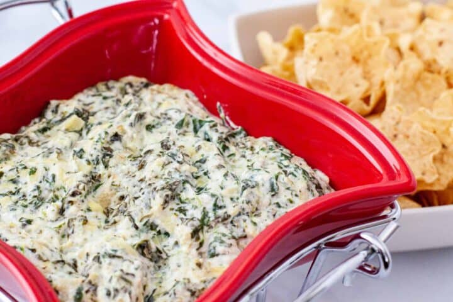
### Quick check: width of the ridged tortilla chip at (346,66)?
around 4.7 cm

